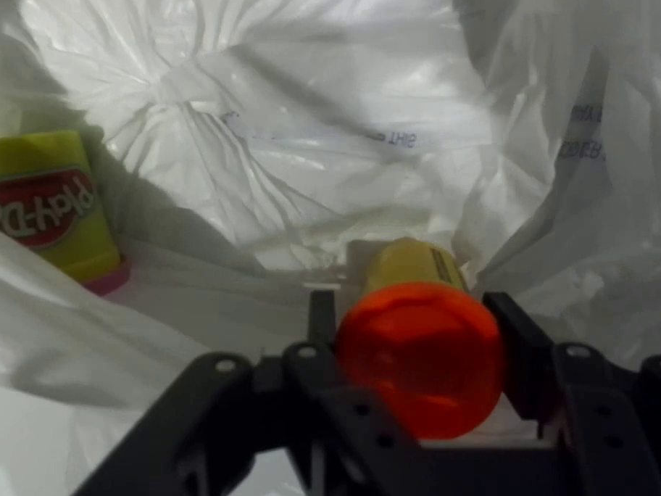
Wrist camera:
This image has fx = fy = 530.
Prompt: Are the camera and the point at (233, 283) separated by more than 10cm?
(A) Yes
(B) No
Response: A

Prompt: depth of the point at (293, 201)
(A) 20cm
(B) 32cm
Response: A

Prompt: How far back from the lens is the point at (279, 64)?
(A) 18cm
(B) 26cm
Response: A

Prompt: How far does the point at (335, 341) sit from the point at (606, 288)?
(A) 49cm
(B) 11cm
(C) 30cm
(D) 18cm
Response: B

